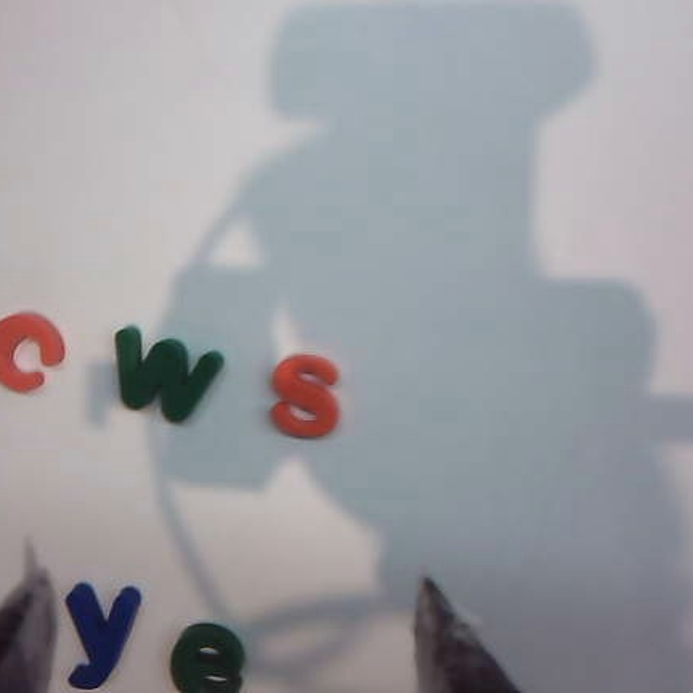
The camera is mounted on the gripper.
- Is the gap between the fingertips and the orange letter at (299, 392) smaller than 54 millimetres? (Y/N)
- N
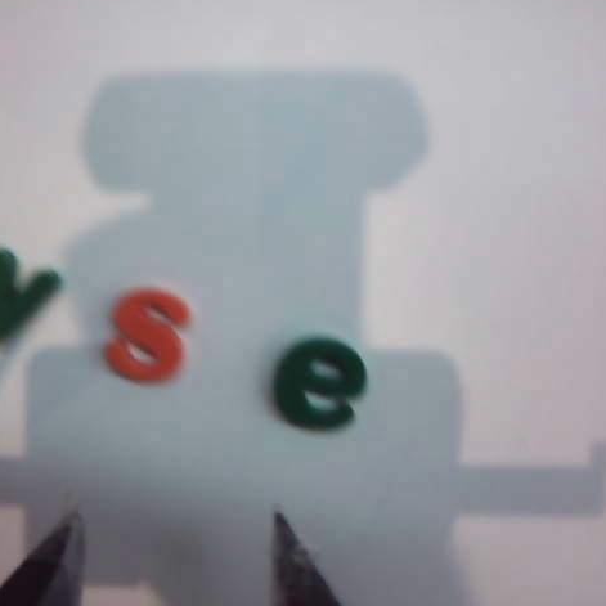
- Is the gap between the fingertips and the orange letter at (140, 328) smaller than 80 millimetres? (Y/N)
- Y
